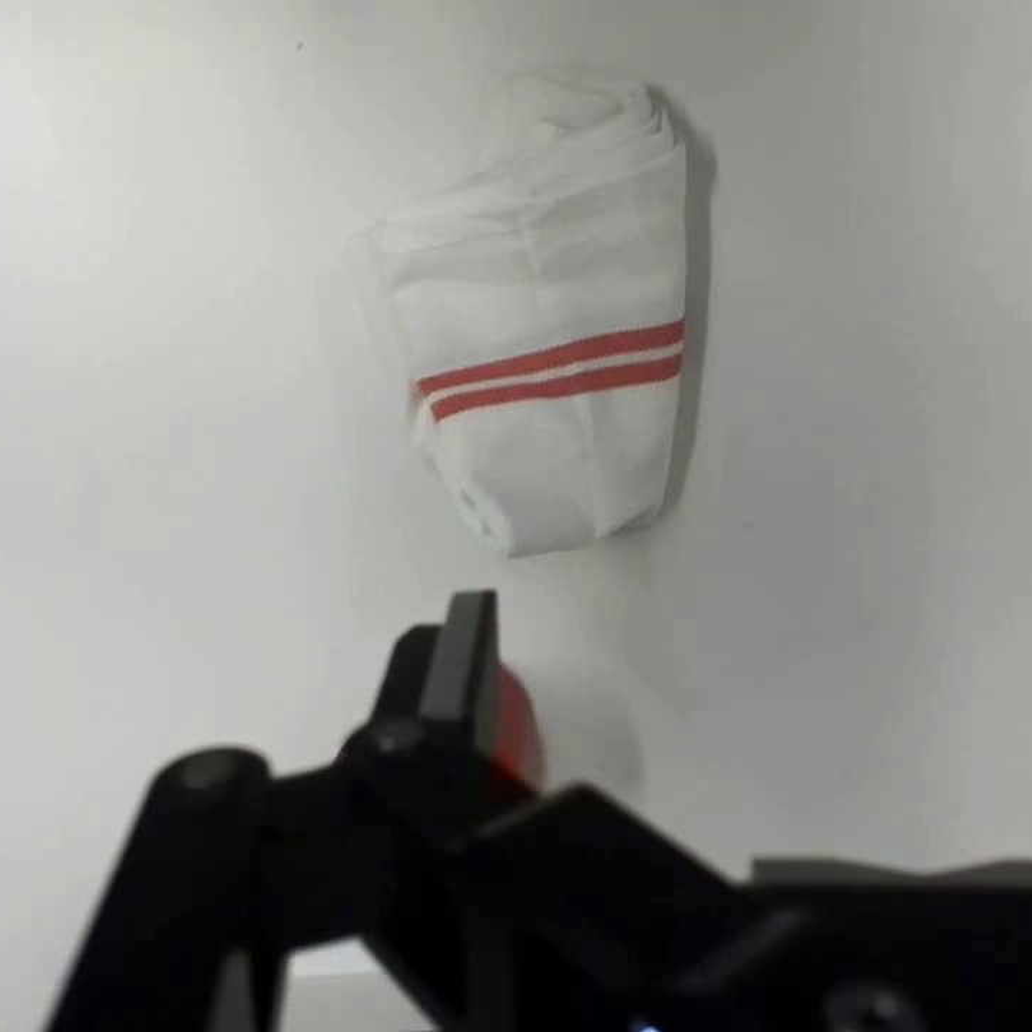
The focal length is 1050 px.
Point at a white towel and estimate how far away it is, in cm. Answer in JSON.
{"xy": [528, 267], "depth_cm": 45.6}
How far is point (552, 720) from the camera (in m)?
0.545
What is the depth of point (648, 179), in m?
0.440
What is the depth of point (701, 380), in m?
0.481
